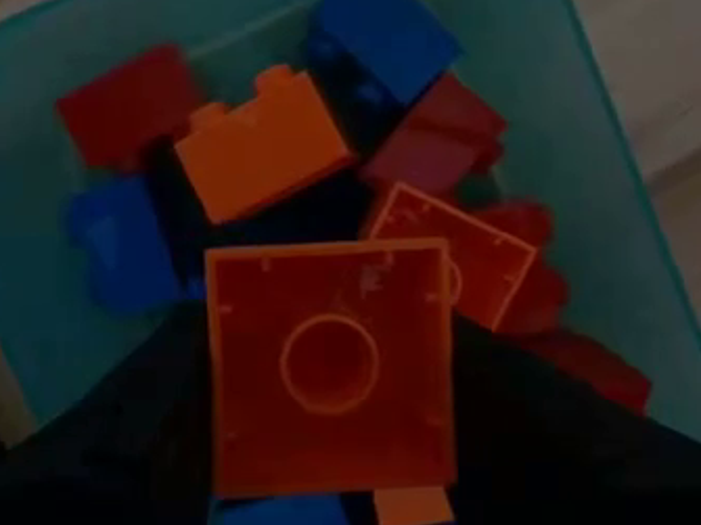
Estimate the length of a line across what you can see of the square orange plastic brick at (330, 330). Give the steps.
Actual size ≈ 3.3 cm
Edges: (326, 242), (339, 493)
Size in pixels = √((339 − 326)² + (493 − 242)²) = 251 px
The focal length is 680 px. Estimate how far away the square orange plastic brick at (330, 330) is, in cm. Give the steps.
Distance = focal length × actual size ÷ size in pixels = 680 × 3.3 ÷ 251 = 8.9 cm
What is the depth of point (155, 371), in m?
0.076
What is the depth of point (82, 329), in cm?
17.1
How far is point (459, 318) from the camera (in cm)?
9.6
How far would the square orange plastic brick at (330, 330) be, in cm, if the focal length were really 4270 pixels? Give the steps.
Distance = focal length × actual size ÷ size in pixels = 4270 × 3.3 ÷ 251 = 56.1 cm
